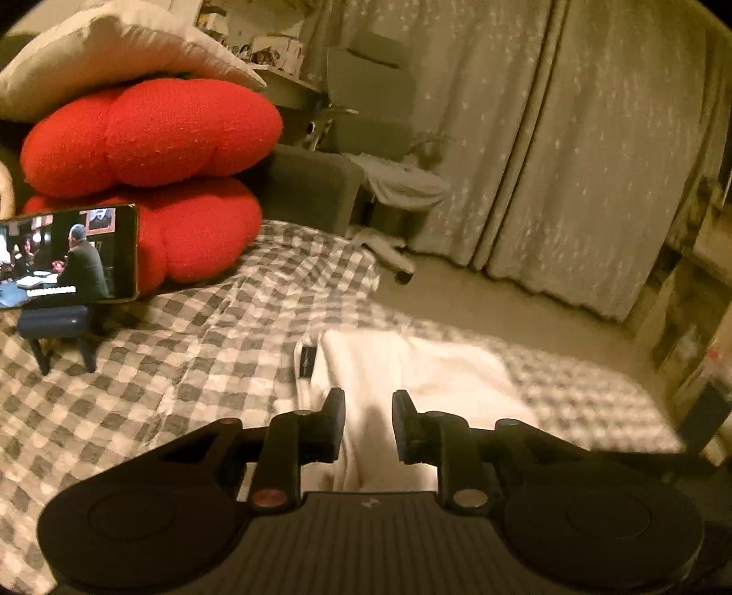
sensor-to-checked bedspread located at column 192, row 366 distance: 24.7 cm
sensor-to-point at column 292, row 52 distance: 138.6 cm
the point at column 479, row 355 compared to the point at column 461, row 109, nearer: The point at column 479, row 355
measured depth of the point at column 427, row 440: 9.9 cm
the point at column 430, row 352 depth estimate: 27.5 cm
